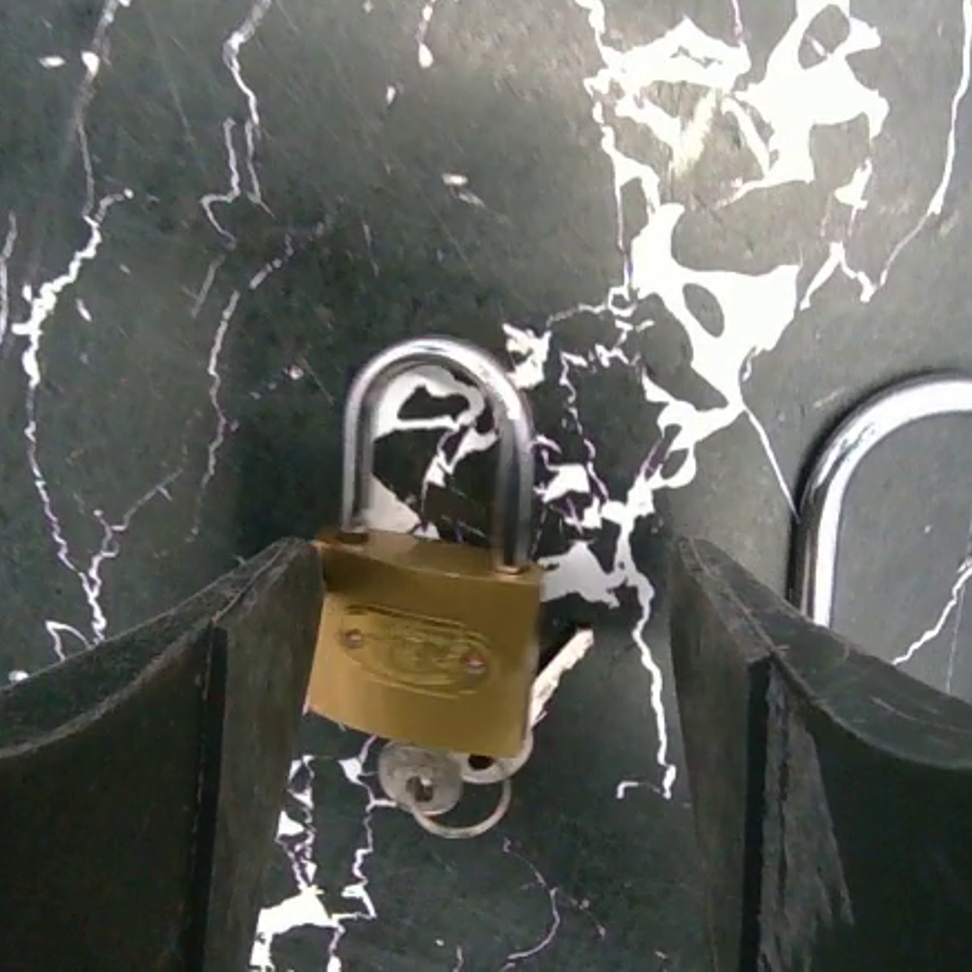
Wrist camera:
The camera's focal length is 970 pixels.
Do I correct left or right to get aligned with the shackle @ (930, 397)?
Right
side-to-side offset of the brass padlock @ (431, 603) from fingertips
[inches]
Left: 0.3 in
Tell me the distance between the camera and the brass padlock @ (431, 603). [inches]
Approximately 5.6 in
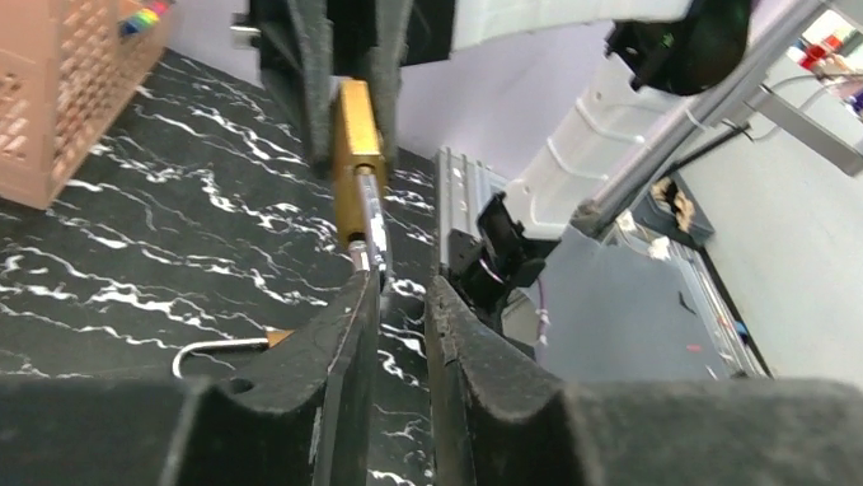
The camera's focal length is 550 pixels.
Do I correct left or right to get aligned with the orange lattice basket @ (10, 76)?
Left
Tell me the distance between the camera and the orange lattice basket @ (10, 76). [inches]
Approximately 16.2 in
